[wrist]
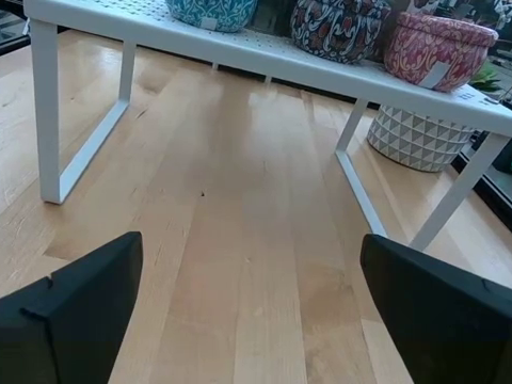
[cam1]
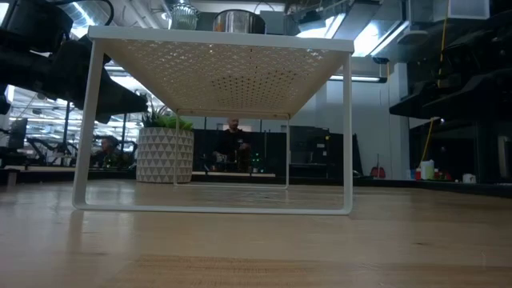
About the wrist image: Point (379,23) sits 226 millimeters from the camera.
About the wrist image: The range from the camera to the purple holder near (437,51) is 224 millimeters.
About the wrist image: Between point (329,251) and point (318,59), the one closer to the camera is point (318,59).
